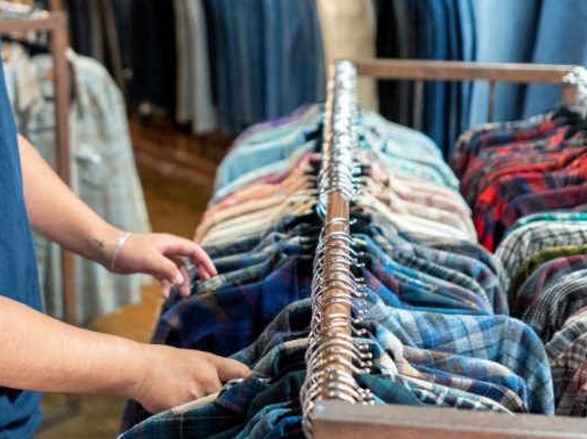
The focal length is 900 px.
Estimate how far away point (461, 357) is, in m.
1.11
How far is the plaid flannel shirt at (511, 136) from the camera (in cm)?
202.0
